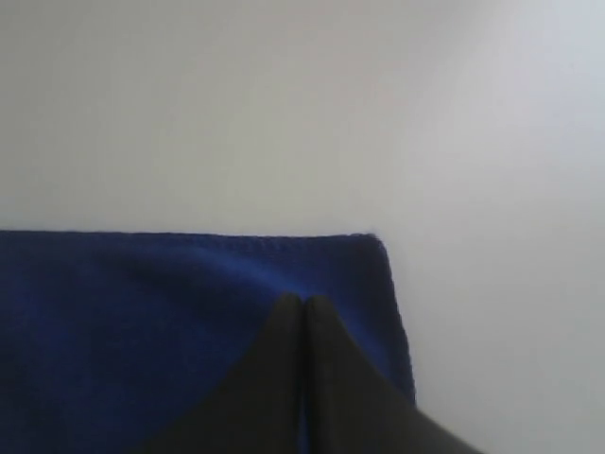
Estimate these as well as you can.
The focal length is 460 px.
**Question:** Tell me the distance between the camera and the point at <539, 336>. Measure in inches. Roughly is fine. Tell me briefly.
**Answer:** Roughly 6 inches.

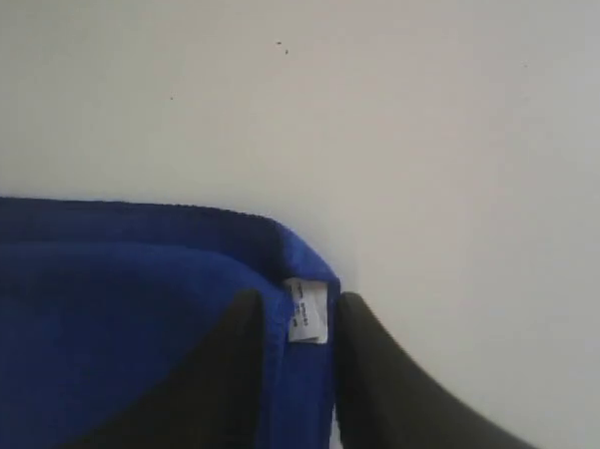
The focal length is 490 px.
**Question:** Tell me the distance between the camera and the point at <512, 82>. Measure in inches. Roughly is fine. Tell me briefly.
**Answer:** Roughly 8 inches.

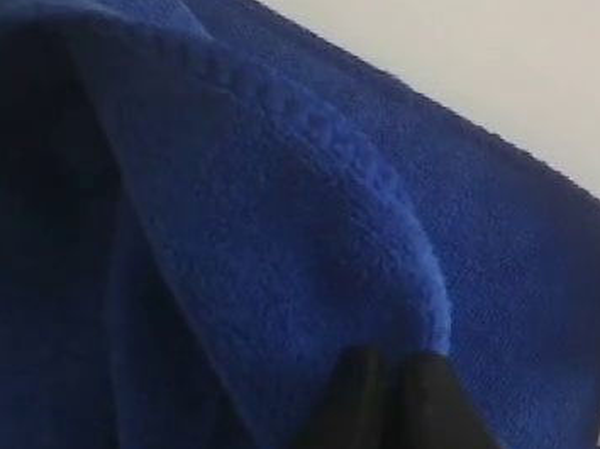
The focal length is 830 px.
**Question:** Tell me the distance between the camera and the point at <427, 375>. Measure in inches. Roughly is fine. Tell me briefly.
**Answer:** Roughly 4 inches.

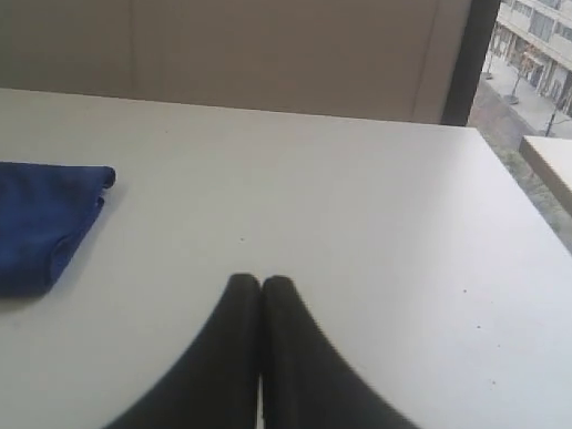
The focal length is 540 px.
**Question:** Tell me the distance between the camera and the point at <213, 196>. Measure in inches. Roughly is fine. Tell me briefly.
**Answer:** Roughly 20 inches.

